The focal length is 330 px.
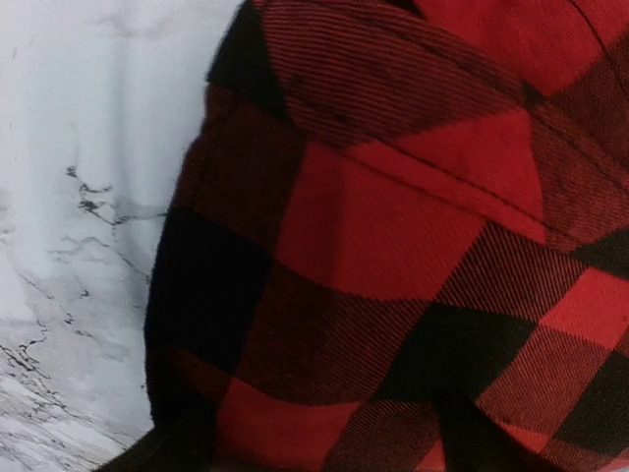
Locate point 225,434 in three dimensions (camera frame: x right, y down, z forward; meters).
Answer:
(-0.030, 0.061, 0.091)

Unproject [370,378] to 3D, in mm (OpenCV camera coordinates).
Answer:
(13, 36, 83)

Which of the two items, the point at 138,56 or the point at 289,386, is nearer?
the point at 138,56

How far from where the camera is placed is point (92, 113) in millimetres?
63

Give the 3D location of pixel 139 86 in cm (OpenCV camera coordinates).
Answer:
(-4.2, -3.6, 6.3)

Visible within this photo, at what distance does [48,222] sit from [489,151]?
0.373ft

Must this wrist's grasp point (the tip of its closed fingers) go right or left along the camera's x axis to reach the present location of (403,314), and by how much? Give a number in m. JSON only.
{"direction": "right", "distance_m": 0.019}

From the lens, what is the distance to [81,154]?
0.066 m

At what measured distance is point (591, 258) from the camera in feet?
0.233

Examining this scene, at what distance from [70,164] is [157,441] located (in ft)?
0.237

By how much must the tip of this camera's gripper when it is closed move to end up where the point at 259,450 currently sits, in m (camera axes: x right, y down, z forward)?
(-0.021, 0.015, 0.000)

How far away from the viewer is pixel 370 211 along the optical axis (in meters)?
0.069

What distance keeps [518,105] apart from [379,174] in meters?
0.036

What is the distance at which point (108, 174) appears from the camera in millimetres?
69

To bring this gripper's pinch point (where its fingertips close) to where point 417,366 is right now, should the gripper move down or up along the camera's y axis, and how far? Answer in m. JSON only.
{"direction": "up", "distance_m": 0.020}

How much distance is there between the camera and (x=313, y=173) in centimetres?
6.6

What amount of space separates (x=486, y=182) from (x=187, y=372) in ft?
0.297

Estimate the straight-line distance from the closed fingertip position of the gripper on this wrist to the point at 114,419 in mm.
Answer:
79

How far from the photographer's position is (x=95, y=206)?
71mm

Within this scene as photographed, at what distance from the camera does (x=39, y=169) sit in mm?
66

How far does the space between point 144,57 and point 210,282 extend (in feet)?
0.182

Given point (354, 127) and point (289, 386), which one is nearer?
point (354, 127)

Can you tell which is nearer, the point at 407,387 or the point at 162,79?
the point at 162,79

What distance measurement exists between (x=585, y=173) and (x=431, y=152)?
0.146 ft

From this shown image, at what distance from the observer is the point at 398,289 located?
7.4 cm
